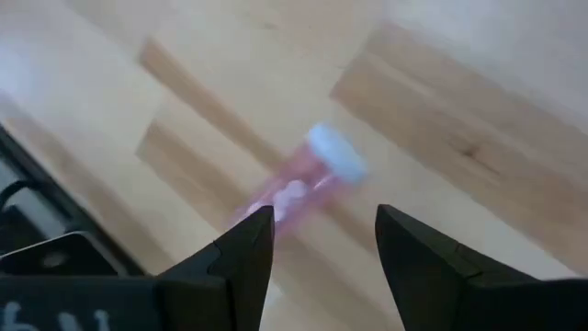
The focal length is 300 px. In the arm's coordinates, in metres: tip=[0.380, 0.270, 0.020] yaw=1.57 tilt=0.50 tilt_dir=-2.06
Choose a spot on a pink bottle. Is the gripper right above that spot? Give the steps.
Pink bottle: at (308, 179)
Going straight down, the gripper lands at: (345, 203)
Gap right in the picture ≈ -0.017 m
Gap up in the picture ≈ 0.010 m
Picture right, in the arm's axes = (cos(yaw), sin(yaw)) = (cos(1.57), sin(1.57)) = (0.001, 1.000)
Picture up, in the arm's axes = (-sin(yaw), cos(yaw)) = (-1.000, 0.001)
Move = gap right * picture right + gap up * picture up = -0.017 * (0.001, 1.000) + 0.010 * (-1.000, 0.001) = (-0.010, -0.017) m
New position = tip + move = (0.380, 0.270) + (-0.010, -0.017) = (0.370, 0.253) m
Length of the move = sqrt((-0.010)^2 + (-0.017)^2) = 0.01972 m
Lined up (within 0.02 m)? 0.01972 < 0.02, so yes
